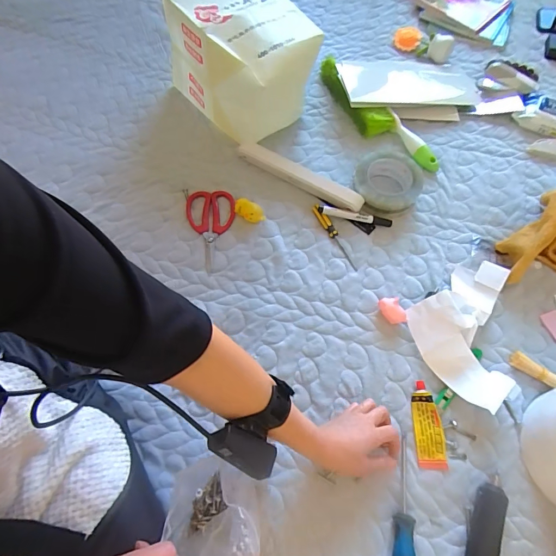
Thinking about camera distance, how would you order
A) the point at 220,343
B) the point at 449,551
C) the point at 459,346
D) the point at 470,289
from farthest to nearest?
the point at 470,289
the point at 459,346
the point at 449,551
the point at 220,343

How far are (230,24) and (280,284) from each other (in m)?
0.44

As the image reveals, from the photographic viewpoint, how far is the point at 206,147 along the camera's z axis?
0.73m

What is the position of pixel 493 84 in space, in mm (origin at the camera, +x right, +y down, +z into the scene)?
(471, -423, 829)

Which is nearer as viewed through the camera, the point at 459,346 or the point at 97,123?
the point at 459,346

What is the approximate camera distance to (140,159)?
725 mm

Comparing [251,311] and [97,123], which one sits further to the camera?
[97,123]

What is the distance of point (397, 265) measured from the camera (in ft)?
2.13

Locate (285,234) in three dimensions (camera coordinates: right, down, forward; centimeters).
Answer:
(1.4, -7.7, 66.6)

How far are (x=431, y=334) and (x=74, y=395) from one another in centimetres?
48.5

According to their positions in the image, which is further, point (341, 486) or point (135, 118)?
point (135, 118)

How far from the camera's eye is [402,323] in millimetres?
597

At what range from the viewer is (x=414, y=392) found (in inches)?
21.44

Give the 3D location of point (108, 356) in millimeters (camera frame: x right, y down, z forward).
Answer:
(-121, 56, 271)

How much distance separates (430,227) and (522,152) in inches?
10.85

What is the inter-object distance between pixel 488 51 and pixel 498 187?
401 millimetres

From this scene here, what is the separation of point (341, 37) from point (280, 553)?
3.328ft

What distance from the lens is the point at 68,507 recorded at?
0.38 meters

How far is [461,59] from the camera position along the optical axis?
87.4 cm

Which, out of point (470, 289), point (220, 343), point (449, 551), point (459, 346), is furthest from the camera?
point (470, 289)

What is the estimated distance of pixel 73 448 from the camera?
1.302ft

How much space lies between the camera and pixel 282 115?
0.67 metres

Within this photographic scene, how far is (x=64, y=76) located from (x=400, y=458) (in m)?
0.95
